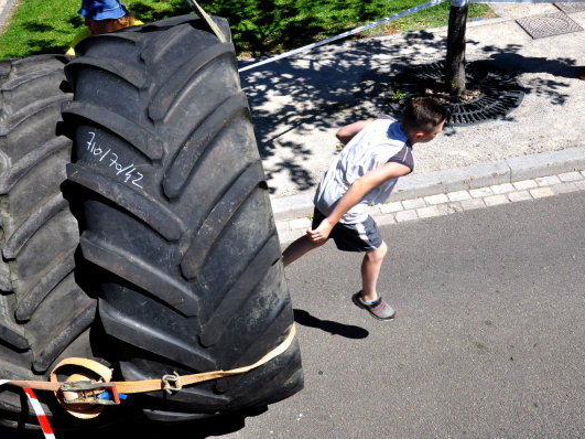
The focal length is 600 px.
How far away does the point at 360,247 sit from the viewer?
420 centimetres

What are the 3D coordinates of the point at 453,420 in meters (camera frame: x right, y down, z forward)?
(1.00, 1.25, 3.74)

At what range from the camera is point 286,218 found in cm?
571

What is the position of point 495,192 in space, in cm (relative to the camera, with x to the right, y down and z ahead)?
(192, -26, 572)

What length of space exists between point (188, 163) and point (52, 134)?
2.90ft

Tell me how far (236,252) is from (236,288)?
0.44 ft

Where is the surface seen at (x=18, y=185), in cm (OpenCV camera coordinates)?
(-113, -14, 246)

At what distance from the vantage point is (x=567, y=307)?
174 inches

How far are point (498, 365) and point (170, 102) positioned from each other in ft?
9.72

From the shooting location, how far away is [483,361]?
4.10 metres

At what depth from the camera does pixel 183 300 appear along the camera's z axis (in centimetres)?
210

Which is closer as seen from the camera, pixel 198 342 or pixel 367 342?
pixel 198 342

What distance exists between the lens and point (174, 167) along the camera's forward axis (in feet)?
6.94

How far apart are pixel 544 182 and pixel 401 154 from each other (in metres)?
2.62

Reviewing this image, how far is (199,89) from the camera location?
2.31 meters

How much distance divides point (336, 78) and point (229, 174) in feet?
18.4

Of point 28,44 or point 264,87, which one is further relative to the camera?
point 28,44

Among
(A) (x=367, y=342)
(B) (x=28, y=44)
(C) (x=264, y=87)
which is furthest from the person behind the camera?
(B) (x=28, y=44)

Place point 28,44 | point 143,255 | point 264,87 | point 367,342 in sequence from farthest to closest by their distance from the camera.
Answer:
1. point 28,44
2. point 264,87
3. point 367,342
4. point 143,255

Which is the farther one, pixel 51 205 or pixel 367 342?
pixel 367 342

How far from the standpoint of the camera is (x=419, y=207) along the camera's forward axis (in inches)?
223

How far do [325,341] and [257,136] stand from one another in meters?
3.02

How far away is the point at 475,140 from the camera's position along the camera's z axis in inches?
246
